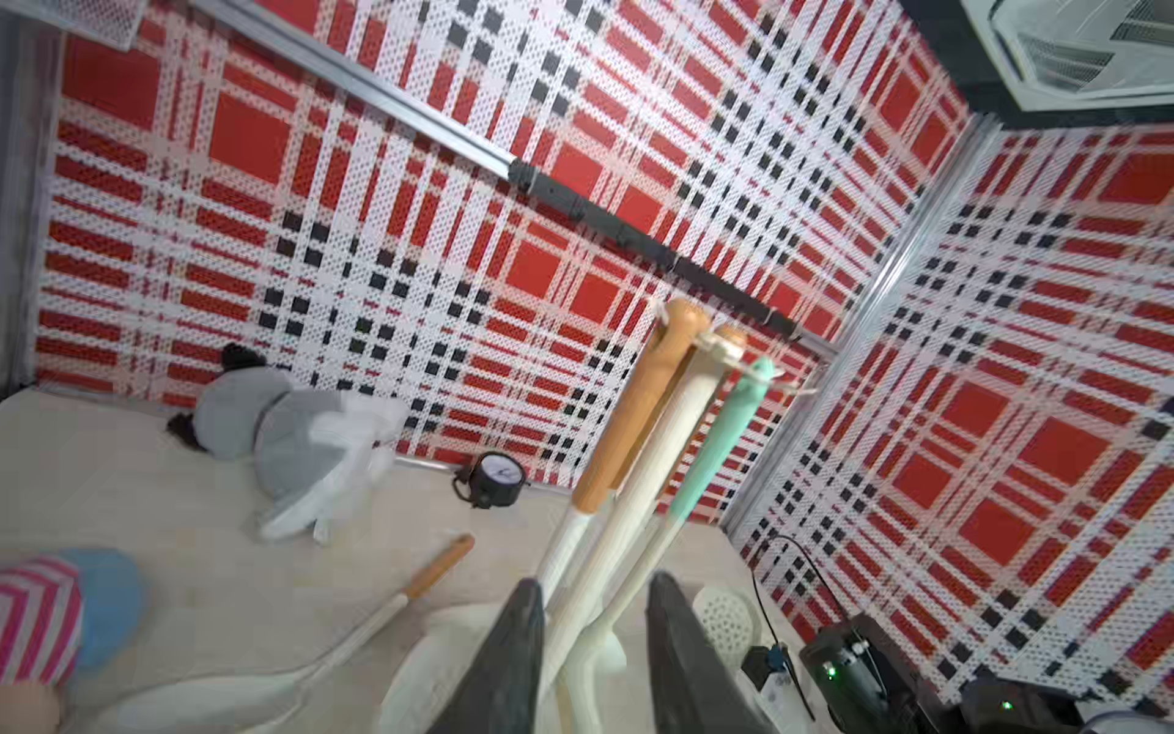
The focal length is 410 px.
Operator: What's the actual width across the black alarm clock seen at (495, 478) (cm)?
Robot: about 9.9cm
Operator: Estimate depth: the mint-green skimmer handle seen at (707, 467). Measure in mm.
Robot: about 255mm
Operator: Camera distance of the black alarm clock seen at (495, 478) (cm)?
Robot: about 66.9cm
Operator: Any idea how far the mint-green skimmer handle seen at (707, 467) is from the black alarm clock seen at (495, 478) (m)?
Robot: about 0.487m
